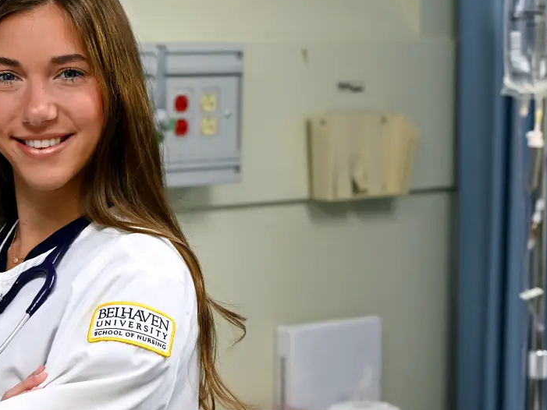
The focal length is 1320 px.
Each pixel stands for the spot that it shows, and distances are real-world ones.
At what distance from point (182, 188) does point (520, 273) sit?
0.89 metres

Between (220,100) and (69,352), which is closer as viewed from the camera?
(69,352)

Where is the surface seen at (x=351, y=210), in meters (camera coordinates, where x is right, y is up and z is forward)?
(0.19, -0.01, 3.30)

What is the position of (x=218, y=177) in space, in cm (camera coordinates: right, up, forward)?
(-12, 6, 288)

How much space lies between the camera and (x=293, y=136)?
124 inches

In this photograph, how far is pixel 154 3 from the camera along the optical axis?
2.92 m

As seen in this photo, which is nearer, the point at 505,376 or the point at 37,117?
the point at 37,117

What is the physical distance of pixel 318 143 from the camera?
3.13m

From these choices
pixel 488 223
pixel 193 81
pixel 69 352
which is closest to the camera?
pixel 69 352

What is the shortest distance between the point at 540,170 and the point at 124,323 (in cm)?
156

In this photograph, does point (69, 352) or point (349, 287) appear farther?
point (349, 287)

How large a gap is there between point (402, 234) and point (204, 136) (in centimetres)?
76

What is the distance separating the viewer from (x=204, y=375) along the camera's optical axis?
179 centimetres

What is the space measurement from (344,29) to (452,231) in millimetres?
633

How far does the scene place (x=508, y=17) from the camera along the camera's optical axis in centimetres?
288

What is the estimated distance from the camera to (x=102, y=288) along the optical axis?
5.36 ft

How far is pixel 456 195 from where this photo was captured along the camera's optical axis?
11.4ft

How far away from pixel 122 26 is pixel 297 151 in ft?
4.66

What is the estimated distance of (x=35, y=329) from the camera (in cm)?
169

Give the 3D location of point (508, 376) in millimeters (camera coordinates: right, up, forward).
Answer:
(584, -427, 3288)

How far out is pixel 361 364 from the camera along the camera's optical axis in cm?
326

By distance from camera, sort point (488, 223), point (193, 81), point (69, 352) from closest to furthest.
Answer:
point (69, 352) < point (193, 81) < point (488, 223)

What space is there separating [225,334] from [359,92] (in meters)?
0.69
